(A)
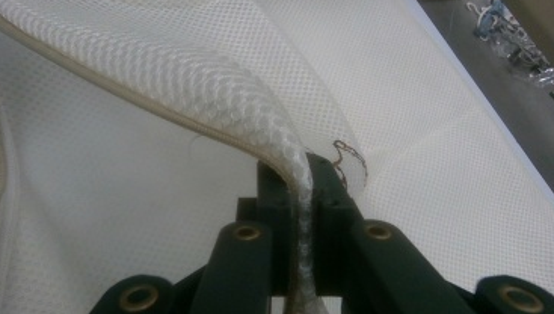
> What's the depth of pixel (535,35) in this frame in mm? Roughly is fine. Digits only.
1182
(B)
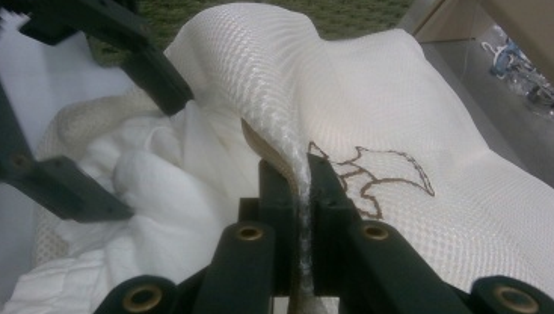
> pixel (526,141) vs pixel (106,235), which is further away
pixel (526,141)
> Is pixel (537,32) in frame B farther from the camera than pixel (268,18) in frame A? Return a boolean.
True
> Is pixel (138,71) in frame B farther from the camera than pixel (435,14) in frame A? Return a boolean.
False
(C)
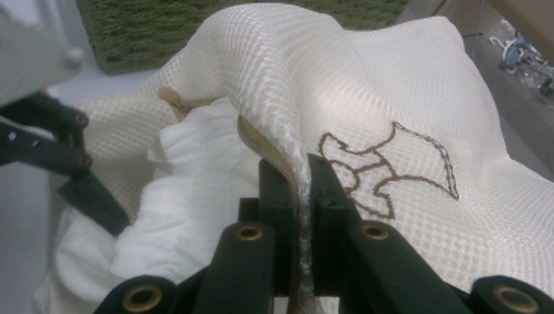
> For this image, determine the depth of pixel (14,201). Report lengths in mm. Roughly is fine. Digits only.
225
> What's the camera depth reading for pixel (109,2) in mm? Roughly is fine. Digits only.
243
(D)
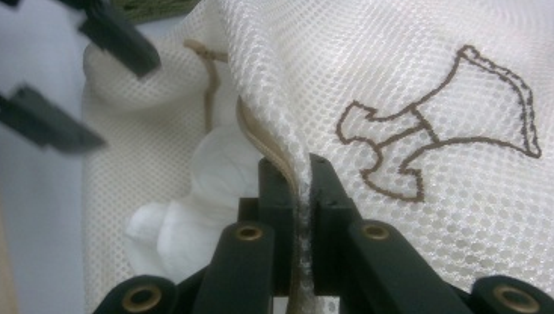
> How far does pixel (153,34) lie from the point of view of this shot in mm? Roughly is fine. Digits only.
279
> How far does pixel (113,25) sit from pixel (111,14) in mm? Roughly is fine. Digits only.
6
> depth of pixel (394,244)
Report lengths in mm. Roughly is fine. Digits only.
67
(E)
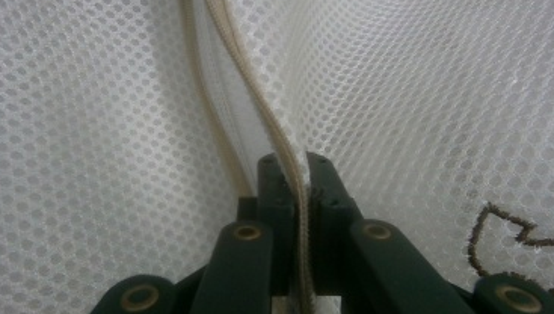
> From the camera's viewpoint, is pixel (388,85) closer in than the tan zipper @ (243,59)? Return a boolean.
False
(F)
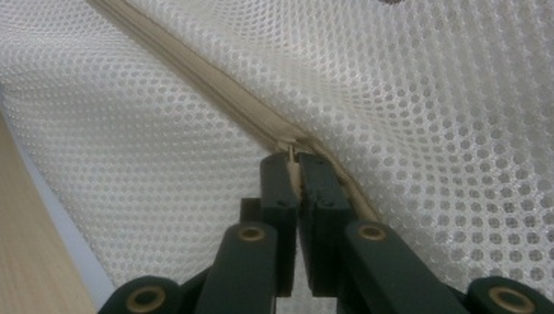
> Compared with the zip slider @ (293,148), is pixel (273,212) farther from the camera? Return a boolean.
False
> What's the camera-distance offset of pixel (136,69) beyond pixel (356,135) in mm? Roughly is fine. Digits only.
31
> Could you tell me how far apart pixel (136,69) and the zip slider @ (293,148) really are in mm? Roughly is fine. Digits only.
75
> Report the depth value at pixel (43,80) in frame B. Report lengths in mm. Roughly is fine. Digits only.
259
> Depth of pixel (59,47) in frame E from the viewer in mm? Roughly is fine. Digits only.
107
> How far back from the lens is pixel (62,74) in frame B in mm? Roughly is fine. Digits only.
266
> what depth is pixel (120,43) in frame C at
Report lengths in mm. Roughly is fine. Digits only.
275
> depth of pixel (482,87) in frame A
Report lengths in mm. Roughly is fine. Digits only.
1388
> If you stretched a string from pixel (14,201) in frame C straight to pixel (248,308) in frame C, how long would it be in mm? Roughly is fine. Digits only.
255
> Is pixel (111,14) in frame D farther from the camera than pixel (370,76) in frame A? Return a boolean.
False
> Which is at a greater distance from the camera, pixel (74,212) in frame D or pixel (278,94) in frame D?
pixel (74,212) in frame D
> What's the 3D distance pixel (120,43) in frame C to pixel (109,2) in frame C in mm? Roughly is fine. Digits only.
38
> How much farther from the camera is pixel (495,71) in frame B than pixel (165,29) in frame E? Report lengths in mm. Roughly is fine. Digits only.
1459
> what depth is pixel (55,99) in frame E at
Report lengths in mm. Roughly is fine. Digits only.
100
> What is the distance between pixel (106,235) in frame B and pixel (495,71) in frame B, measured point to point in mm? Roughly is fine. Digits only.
1849
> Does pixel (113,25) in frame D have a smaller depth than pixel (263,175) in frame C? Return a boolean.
False
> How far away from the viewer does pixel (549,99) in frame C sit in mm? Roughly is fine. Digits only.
1501
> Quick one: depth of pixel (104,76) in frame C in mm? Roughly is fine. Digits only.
294
